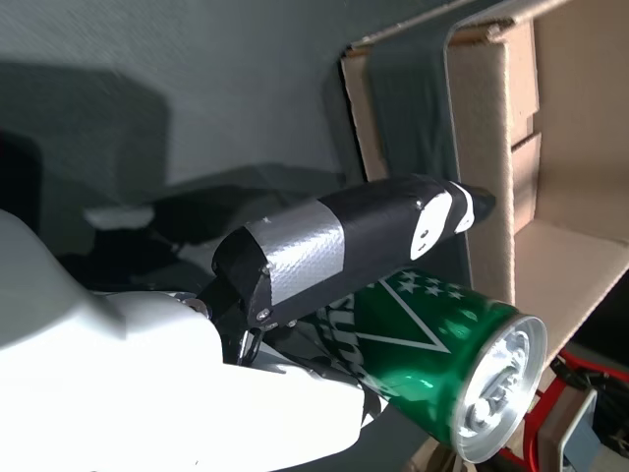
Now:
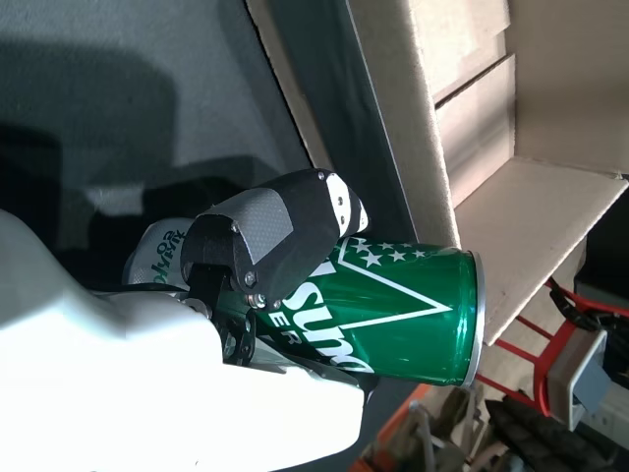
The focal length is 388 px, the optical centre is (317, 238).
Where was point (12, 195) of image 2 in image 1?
[149, 228]
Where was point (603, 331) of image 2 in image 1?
[593, 391]
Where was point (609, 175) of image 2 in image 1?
[623, 244]
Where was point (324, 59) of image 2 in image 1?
[415, 137]
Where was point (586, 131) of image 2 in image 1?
[602, 203]
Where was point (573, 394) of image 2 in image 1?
[563, 455]
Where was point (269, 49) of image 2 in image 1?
[358, 121]
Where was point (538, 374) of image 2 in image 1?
[528, 431]
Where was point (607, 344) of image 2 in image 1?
[597, 405]
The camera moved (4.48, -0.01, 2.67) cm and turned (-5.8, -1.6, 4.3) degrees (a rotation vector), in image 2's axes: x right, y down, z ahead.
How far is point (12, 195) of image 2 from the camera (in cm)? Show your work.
In image 1: (149, 228)
Lens distortion: small
Without the rotation = (149, 228) rotated by (5.8, 1.6, -4.3) degrees = (159, 201)
Shift in x = 159 - 12 = 147 px
Pixels from centre = 159 - 317 = -158 px
Depth = (focal length * move right - pixels from centre * move ahead) / shift = (388 * 4.48 - (-158) * 2.67) / 147 = (1738.24 - (-421.86)) / 147 = 2160.1 / 147 = 14.7 cm
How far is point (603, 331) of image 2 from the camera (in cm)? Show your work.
In image 1: (593, 391)
Lens distortion: small
Without the rotation = (593, 391) rotated by (5.8, 1.6, -4.3) degrees = (610, 329)
Shift in x = 610 - 603 = 7 px, too small to triangulate
Depth by eye ~ 143.1 cm
